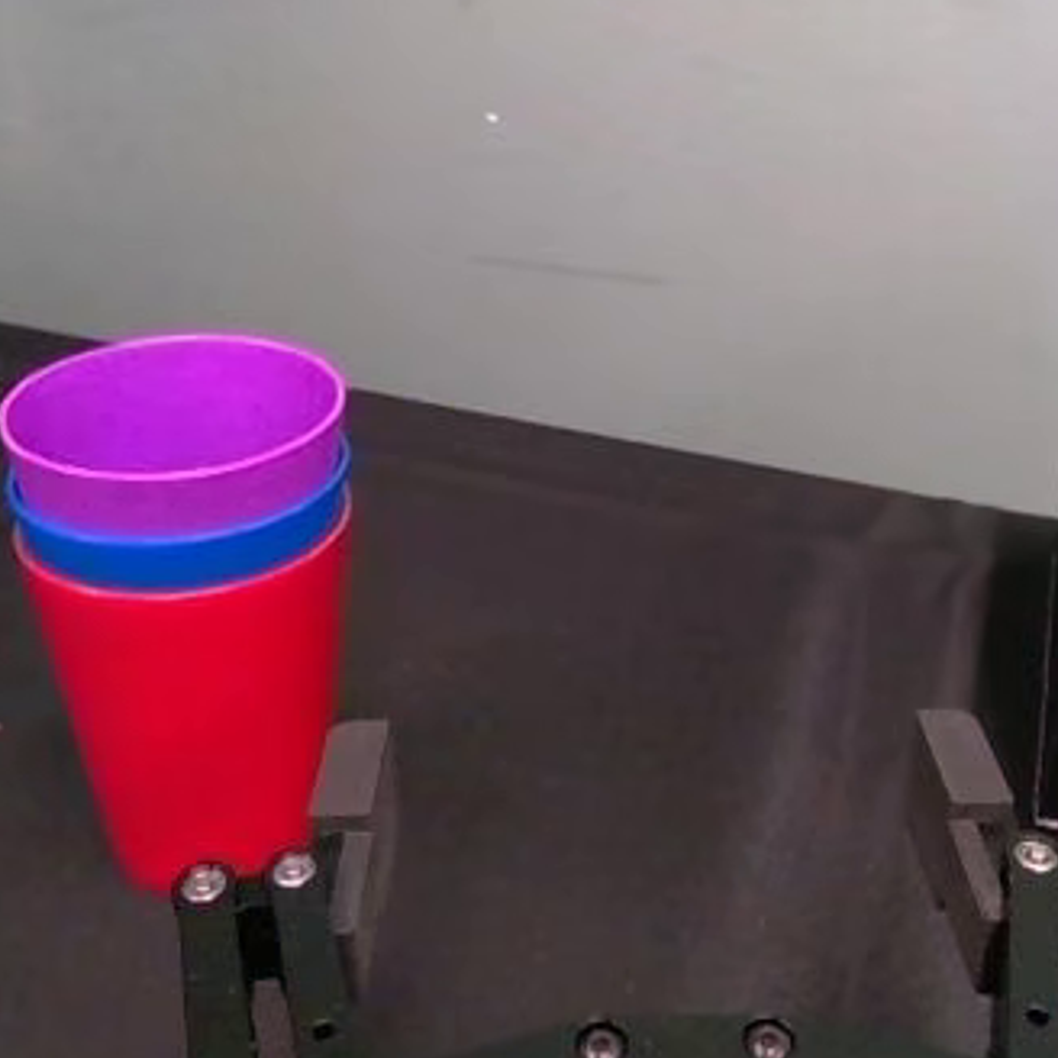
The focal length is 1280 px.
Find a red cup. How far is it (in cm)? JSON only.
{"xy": [195, 688], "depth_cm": 23.1}
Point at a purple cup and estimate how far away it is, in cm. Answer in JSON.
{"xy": [204, 430], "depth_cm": 27.3}
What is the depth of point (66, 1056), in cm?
22.9
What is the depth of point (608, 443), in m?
0.464
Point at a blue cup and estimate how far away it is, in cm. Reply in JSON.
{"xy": [204, 559], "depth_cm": 22.0}
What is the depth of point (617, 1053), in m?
0.117
